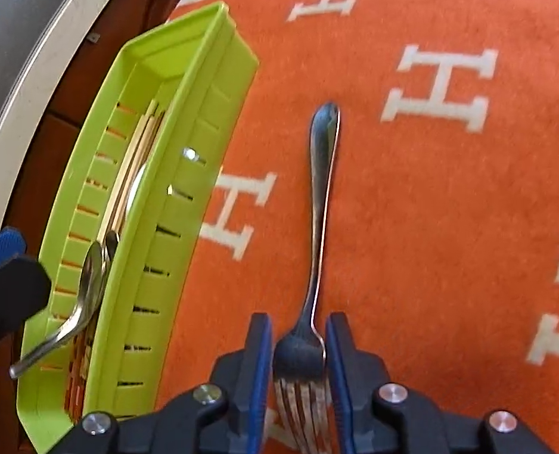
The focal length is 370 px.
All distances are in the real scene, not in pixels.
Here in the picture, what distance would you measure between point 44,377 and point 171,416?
22.8cm

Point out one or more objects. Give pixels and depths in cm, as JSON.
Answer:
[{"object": "fork", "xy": [318, 224], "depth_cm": 15.1}]

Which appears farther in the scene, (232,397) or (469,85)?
(469,85)

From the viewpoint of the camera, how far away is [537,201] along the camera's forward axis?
4.14 inches

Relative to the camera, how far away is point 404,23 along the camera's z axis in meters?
0.157

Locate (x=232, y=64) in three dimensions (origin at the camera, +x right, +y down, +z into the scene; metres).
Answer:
(-0.027, -0.091, 0.190)

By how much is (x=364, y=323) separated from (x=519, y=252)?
2.48 inches

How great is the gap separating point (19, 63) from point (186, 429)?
0.411 metres

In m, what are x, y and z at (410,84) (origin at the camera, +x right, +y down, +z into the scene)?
(0.058, -0.064, 0.147)

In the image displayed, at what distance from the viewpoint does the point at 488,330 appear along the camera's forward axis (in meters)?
0.104

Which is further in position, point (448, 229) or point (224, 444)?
point (448, 229)

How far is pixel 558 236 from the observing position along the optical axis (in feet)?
0.322

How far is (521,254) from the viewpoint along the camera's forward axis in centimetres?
10.5

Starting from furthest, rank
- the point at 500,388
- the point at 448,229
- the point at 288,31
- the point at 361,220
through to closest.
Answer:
the point at 288,31, the point at 361,220, the point at 448,229, the point at 500,388

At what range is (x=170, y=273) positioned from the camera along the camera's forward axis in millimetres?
181

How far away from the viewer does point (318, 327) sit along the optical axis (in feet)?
0.462

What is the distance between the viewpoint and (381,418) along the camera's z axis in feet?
0.232

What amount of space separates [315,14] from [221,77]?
0.237ft
